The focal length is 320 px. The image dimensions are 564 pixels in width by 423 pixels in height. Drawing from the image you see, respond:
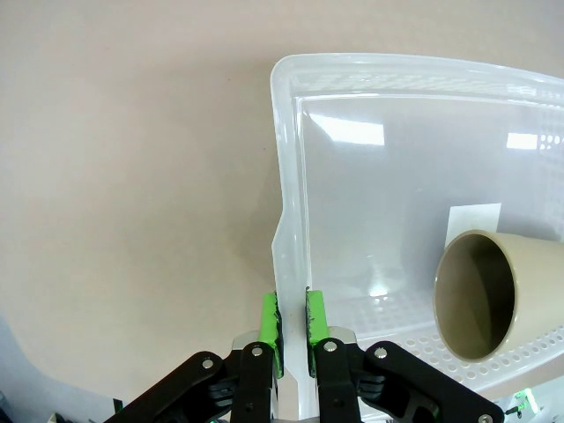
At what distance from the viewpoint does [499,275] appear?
203 millimetres

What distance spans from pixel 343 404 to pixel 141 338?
0.914 ft

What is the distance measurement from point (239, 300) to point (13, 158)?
26.1cm

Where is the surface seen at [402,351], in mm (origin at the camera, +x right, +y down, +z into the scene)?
(39, 44, 93)

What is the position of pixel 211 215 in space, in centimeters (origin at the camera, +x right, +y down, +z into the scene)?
(-5.2, 0.0, 23.3)

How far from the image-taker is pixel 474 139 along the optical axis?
0.616ft

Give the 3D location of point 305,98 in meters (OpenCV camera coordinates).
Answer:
(0.014, -0.069, 0.178)

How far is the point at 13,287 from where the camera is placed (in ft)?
0.952

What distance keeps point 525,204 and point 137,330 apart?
0.375 meters

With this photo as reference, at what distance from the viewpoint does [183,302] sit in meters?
0.266

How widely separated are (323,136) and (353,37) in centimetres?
7.1

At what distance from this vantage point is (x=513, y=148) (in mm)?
191

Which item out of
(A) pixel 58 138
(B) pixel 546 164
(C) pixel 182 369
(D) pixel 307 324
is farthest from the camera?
(A) pixel 58 138

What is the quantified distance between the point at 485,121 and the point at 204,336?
29.4 cm

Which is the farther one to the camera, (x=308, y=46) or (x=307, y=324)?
(x=308, y=46)

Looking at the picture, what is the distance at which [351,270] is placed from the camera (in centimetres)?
22.3

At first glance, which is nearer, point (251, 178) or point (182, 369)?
point (182, 369)

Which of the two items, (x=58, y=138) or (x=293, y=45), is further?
(x=58, y=138)

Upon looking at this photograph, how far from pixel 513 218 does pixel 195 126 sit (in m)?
0.255

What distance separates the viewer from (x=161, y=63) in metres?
0.195

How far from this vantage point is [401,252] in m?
0.217

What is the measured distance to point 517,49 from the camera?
168 mm

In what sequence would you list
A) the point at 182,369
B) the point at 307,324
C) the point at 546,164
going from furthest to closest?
the point at 546,164 > the point at 307,324 > the point at 182,369
